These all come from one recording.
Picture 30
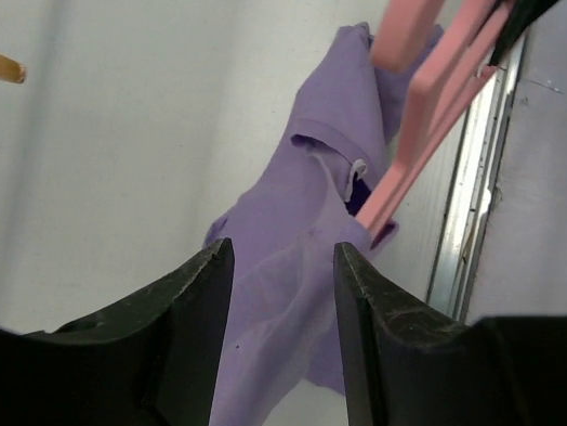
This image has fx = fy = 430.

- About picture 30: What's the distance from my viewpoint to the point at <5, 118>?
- The point at <5, 118> sits about 52.2 cm away.
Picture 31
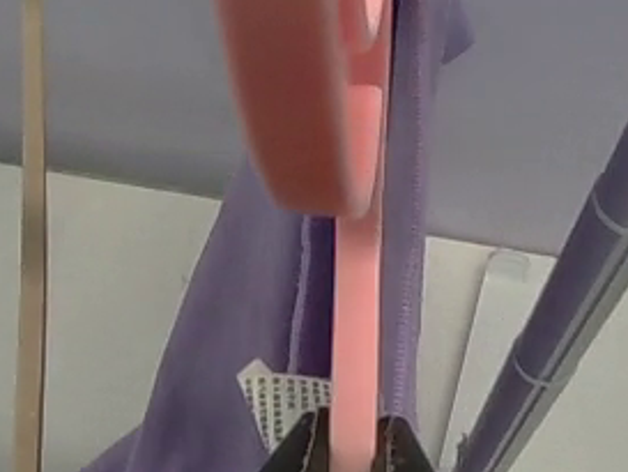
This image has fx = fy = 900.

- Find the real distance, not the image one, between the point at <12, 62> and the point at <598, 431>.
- It's about 43.4 cm.
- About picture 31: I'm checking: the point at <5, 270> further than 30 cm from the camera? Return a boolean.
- true
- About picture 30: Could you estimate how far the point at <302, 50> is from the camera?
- 45.7 cm, roughly.
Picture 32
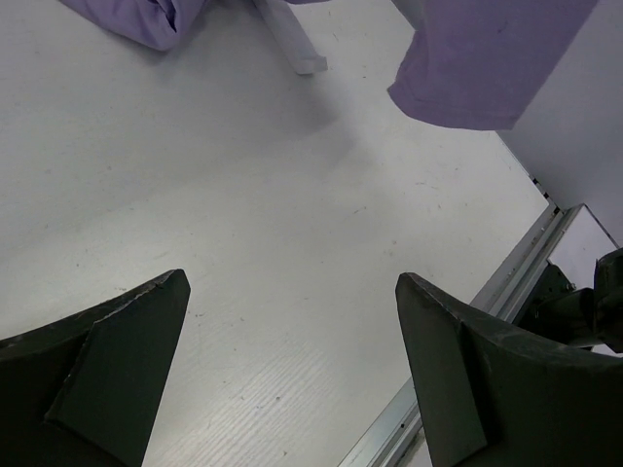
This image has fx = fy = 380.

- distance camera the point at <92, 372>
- 8.6 cm.
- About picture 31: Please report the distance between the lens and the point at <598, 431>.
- Approximately 55.8 cm.
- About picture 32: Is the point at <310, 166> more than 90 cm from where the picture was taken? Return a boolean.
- false
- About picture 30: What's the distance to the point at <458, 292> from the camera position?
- That's 42.4 cm.
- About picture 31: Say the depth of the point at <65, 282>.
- Roughly 60.0 cm.
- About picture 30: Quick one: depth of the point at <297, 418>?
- The depth is 45.1 cm.
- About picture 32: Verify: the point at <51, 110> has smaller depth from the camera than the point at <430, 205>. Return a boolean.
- true
